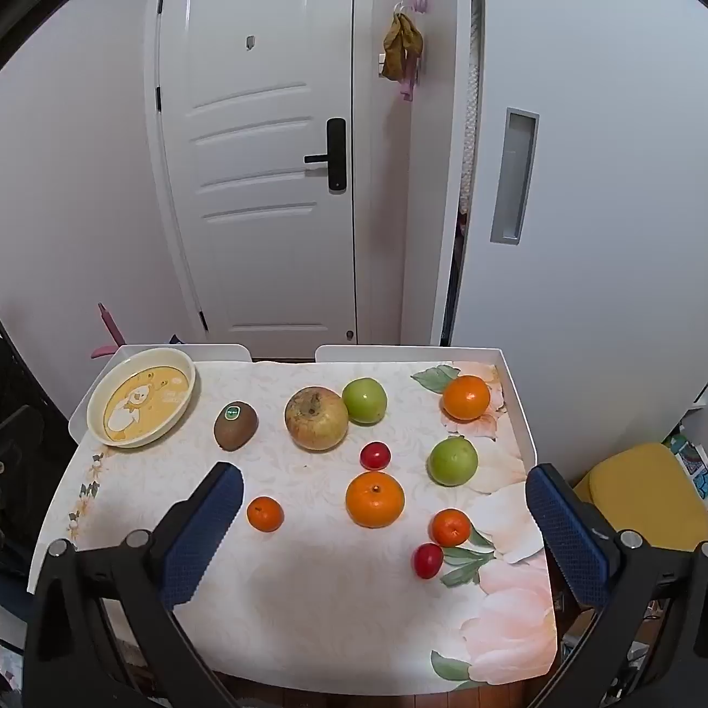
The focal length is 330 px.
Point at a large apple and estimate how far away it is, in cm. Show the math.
Location: (316, 414)
Opposite edges: (302, 389), (331, 447)
Size in the image = √((331 - 302)² + (447 - 389)²) = 65 px
True size ≈ 7.2 cm
Depth = focal length · true size / size in the image = 330 · 7.2 / 65 = 36.6 cm
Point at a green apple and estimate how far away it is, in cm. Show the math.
Location: (365, 396)
Opposite edges: (357, 379), (374, 423)
Size in the image = √((374 - 357)² + (423 - 379)²) = 47 px
True size ≈ 5.6 cm
Depth = focal length · true size / size in the image = 330 · 5.6 / 47 = 39.3 cm
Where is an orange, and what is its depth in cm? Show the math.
Location: (374, 495)
Opposite edges: (345, 499), (404, 499)
Size in the image = 404 - 345 = 59 px
True size ≈ 5.5 cm
Depth = focal length · true size / size in the image = 330 · 5.5 / 59 = 30.8 cm
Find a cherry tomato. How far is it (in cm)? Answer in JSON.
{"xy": [374, 456], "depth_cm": 34.8}
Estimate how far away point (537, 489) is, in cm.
9.5
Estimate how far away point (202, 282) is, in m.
1.295
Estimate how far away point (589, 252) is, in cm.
43.2
